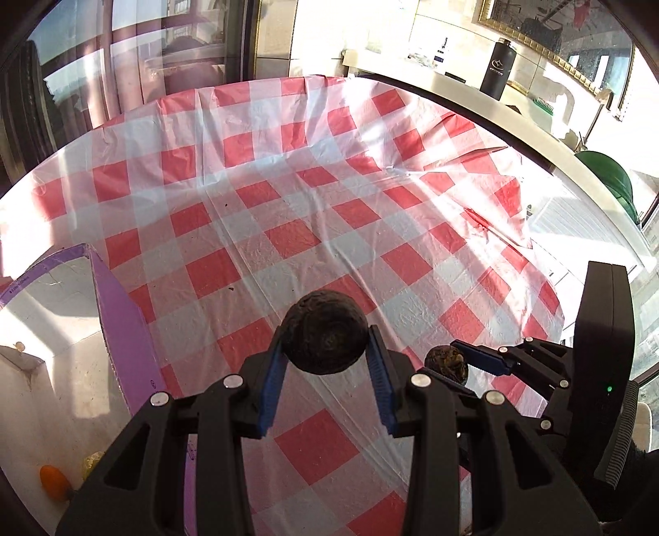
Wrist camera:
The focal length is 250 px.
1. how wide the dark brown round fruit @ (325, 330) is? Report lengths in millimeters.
38 millimeters
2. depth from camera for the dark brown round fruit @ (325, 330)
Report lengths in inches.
4.0 inches
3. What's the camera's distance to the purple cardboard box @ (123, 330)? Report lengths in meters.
0.140 meters
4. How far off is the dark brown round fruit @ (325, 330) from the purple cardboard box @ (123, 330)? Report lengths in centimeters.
15.7 centimeters
